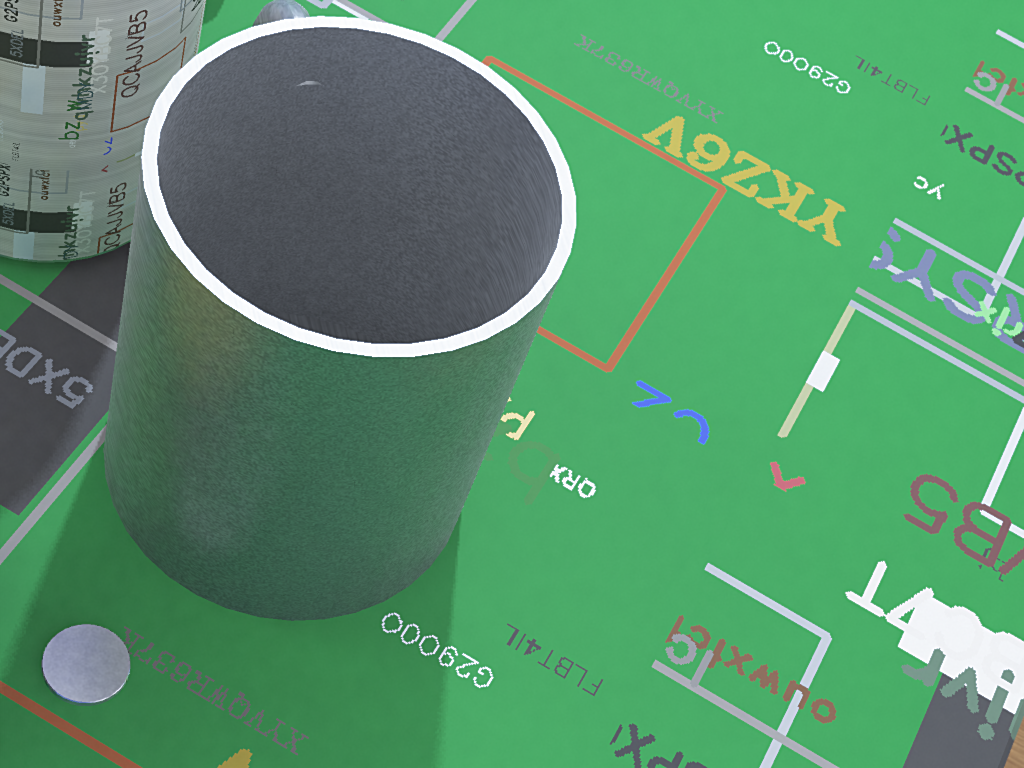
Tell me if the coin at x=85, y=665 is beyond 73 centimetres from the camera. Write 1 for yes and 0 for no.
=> 0
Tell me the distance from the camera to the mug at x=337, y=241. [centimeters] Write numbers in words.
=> Forty-nine centimetres
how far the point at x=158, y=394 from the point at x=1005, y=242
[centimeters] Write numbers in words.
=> Twenty-nine centimetres
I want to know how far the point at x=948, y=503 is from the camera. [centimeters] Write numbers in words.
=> Fifty-four centimetres
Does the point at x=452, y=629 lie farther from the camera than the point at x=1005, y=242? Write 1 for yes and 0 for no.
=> 0
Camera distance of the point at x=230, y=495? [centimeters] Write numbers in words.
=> Forty-three centimetres
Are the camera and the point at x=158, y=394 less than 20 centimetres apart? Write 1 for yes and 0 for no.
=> 0
